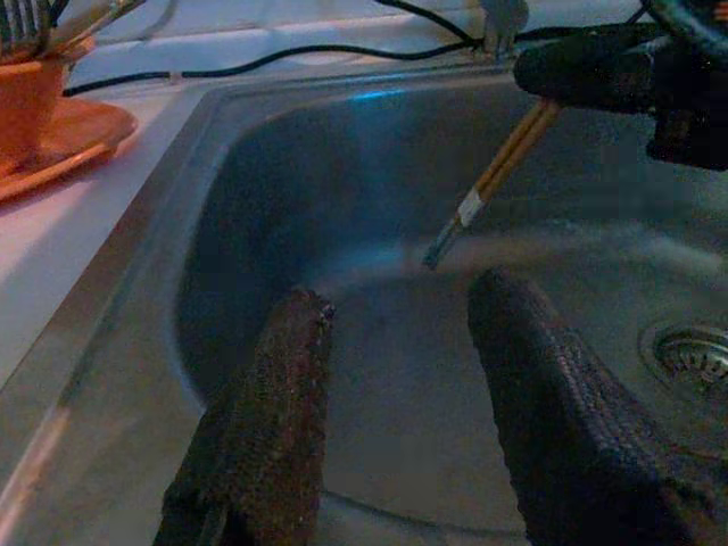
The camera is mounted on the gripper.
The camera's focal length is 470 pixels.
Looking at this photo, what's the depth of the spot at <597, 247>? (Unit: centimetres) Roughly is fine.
47 cm
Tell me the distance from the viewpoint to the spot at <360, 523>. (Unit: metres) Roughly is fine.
0.09 m
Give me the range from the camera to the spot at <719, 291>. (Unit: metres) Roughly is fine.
0.42 m
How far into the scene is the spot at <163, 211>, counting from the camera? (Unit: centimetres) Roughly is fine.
22 cm
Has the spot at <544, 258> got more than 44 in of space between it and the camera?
no
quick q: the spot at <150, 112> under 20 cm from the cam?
no
